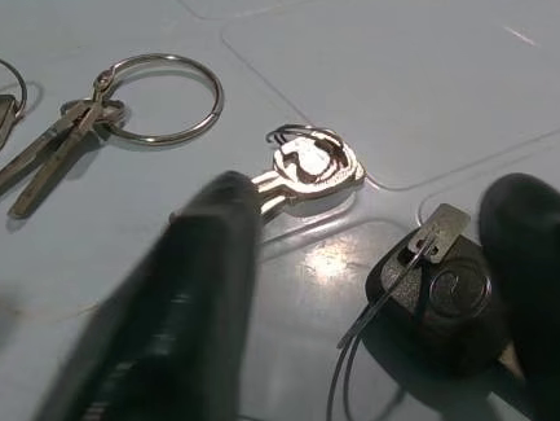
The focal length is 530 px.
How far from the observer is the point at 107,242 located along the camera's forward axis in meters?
0.134

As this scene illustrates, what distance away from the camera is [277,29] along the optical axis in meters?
0.198

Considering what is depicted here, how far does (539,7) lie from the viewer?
0.220 m

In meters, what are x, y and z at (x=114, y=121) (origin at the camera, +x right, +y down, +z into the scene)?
(-0.049, -0.027, 0.159)

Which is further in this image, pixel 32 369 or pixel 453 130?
pixel 453 130

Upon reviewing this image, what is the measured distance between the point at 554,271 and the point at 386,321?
0.050m

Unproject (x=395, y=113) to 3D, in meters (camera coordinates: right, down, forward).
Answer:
(0.038, -0.032, 0.168)

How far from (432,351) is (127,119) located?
0.110 metres

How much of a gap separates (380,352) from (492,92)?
0.108 m

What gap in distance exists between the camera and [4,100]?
6.44 inches

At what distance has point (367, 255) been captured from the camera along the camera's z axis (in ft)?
0.437

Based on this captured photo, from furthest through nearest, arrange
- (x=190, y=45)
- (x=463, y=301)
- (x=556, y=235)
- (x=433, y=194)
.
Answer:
1. (x=190, y=45)
2. (x=433, y=194)
3. (x=463, y=301)
4. (x=556, y=235)

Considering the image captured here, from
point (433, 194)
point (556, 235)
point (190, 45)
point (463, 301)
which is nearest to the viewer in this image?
point (556, 235)

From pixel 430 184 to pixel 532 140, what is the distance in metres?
0.043

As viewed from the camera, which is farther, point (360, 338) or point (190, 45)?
point (190, 45)

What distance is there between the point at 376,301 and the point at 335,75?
91 mm

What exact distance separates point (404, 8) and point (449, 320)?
0.150m

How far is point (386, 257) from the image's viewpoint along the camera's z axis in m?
0.123

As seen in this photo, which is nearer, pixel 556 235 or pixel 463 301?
pixel 556 235

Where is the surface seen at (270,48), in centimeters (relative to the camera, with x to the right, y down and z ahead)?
(-0.3, -5.9, 18.9)

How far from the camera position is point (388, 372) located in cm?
11.5

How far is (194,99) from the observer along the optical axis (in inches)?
6.66

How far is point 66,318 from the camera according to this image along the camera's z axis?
0.122 m
